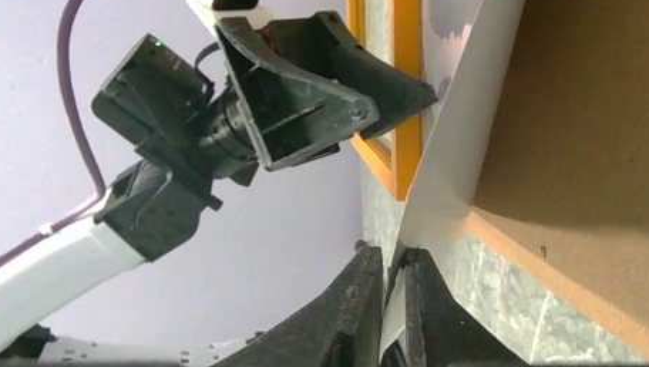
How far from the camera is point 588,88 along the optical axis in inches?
7.80

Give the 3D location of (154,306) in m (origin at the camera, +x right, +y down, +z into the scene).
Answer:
(-0.243, 0.180, 0.948)

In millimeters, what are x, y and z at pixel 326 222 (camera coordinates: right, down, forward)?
(6, 58, 936)

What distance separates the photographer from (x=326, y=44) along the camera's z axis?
1.457 feet

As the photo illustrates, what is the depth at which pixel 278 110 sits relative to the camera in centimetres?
40.1

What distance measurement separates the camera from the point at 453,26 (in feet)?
1.17

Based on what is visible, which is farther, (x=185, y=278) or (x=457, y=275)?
(x=185, y=278)

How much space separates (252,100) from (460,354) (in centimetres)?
33.6

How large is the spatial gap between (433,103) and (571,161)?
18.7 centimetres

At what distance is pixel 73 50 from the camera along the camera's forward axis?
86.2 cm

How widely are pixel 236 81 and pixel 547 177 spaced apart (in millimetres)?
226

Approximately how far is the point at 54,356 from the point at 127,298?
327 mm

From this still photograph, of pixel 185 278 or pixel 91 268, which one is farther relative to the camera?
pixel 185 278

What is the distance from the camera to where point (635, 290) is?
0.576ft

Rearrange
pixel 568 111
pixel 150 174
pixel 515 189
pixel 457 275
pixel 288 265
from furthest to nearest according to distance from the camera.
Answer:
pixel 288 265
pixel 150 174
pixel 457 275
pixel 515 189
pixel 568 111

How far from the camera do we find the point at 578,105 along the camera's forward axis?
207mm

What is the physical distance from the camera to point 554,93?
224mm

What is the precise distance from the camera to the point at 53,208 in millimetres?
906

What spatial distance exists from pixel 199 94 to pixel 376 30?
276 mm

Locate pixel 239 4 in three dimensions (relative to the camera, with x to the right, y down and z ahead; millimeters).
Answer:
(-56, -123, 437)

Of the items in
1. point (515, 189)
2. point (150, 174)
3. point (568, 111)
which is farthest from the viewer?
point (150, 174)

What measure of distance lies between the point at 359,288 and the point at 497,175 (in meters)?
0.20
